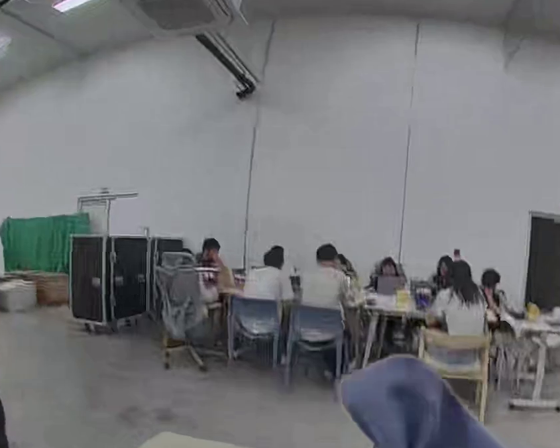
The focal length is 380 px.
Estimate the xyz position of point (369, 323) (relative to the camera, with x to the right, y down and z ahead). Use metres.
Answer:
(0.858, 0.974, 3.527)

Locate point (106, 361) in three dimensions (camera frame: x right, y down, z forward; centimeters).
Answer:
(-201.1, 137.1, 383.0)

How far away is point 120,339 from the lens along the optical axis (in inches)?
187.75

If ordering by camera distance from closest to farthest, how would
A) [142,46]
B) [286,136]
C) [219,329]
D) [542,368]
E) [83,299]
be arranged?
[542,368] < [219,329] < [83,299] < [286,136] < [142,46]

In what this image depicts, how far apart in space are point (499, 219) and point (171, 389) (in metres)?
5.205

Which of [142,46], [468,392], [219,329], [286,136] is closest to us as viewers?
[468,392]

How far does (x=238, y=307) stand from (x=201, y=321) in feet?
1.796

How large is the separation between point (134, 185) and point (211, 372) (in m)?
4.877

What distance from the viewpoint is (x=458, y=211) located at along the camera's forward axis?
5.499 m

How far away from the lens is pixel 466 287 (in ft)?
8.469

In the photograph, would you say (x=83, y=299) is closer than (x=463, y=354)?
No

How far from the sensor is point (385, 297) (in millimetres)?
4092

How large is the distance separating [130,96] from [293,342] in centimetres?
678.2

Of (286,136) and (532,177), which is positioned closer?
(532,177)

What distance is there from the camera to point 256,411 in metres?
2.727

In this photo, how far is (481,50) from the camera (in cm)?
561.3

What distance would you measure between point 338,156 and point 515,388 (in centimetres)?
441.5

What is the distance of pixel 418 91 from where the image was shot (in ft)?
19.253

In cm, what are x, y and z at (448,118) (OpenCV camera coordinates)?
(262.7, -183.8, 568.0)

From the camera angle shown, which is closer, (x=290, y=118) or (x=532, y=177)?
(x=532, y=177)

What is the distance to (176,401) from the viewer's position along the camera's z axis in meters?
2.867

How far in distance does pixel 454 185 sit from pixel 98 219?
6904 mm

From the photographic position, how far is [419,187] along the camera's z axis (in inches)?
225.14
